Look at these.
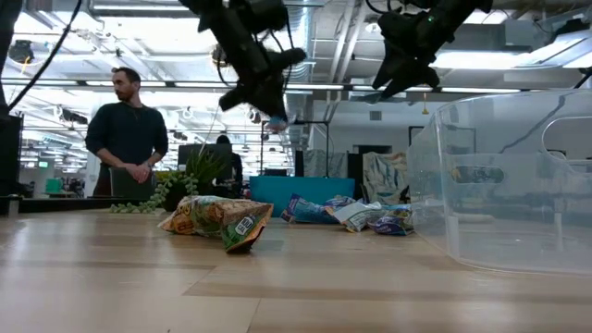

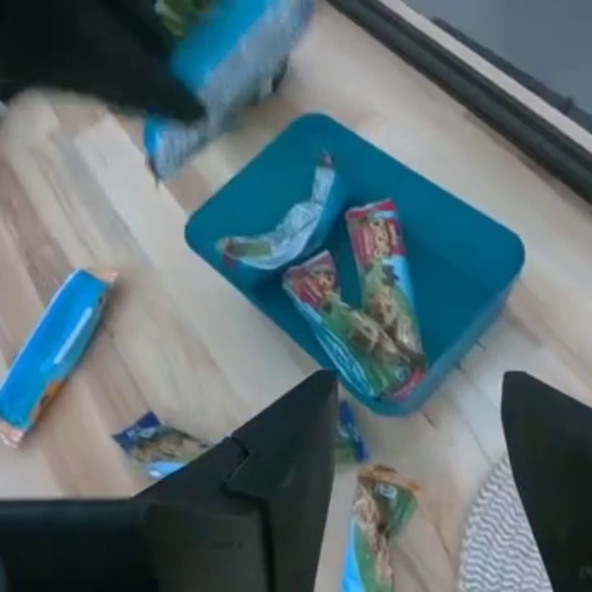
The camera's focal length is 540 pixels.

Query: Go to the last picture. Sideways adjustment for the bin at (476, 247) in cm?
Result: right 5.5cm
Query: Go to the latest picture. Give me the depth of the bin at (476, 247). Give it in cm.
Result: 33.3cm
